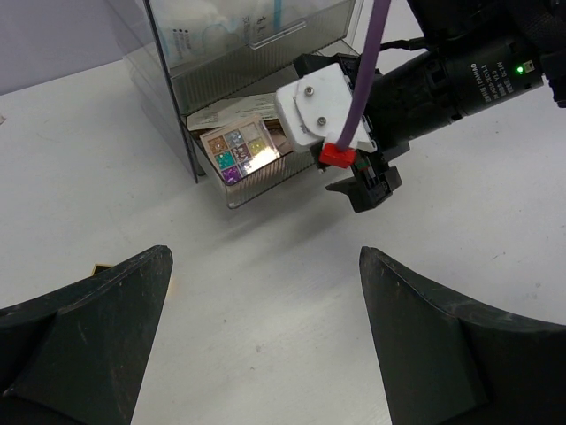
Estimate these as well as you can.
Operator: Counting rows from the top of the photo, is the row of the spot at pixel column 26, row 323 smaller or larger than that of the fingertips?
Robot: The row number is larger for the spot at pixel column 26, row 323.
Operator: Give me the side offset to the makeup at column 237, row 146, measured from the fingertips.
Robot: 3.9 cm left or so.
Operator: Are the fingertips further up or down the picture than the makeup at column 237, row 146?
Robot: In the picture, the fingertips appear further down.
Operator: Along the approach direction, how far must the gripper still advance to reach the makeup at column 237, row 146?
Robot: Around 21.6 cm to go.
